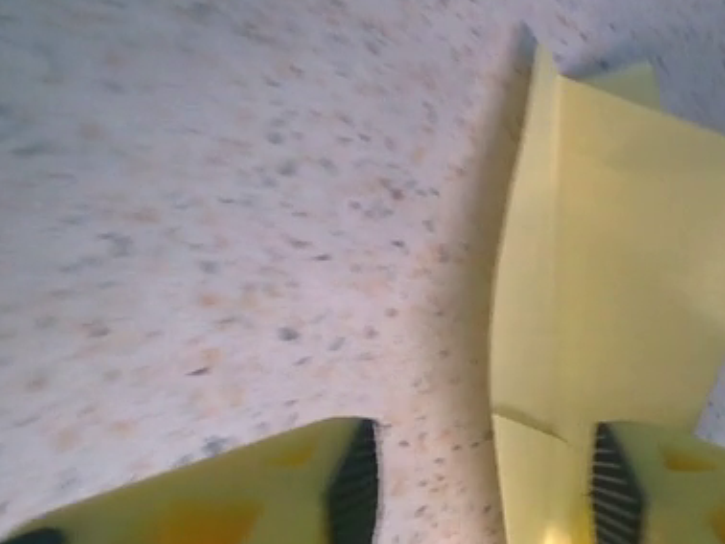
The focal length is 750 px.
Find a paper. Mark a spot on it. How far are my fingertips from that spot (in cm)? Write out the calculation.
Where the fingertips would meet: pixel (485, 454), depth ≈ 9.3 cm
Paper: pixel (643, 215), depth ≈ 19.9 cm
Forward = object depth − fingertip depth = 19.9 − 9.3 = 10.6 cm
Right of the fingertips ≈ 4.3 cm
Down from the fingertips ≈ -2.5 cm
Total distance = √(forward² + right² + down²) = √(10.6² + 4.3² + (-2.5)²) = 11.7 cm
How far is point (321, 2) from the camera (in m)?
0.164
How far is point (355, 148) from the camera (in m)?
0.170
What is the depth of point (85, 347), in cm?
13.2
